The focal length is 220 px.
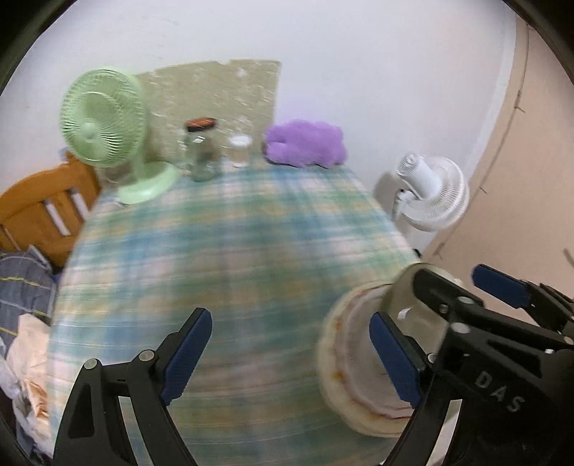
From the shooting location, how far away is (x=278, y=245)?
0.371m

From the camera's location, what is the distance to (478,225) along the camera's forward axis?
826 mm

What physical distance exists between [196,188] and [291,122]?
0.300m

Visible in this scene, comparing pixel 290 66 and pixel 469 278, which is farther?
pixel 469 278

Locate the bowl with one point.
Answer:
(405, 298)

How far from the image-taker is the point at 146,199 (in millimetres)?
413

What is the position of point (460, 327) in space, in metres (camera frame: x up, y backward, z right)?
(-0.028, -0.059, 0.062)

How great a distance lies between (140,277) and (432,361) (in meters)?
0.371

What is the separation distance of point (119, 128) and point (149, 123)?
23.0 cm

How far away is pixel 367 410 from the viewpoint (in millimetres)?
174

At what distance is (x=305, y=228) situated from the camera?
0.404 metres

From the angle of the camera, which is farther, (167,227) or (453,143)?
(453,143)

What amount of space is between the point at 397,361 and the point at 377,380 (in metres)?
0.157

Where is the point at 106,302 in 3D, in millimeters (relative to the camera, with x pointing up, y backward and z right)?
(-82, -252, -289)

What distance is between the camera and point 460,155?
75.6 cm

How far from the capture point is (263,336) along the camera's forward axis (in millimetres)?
265

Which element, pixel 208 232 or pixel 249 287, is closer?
pixel 249 287

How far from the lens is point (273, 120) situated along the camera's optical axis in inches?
20.96
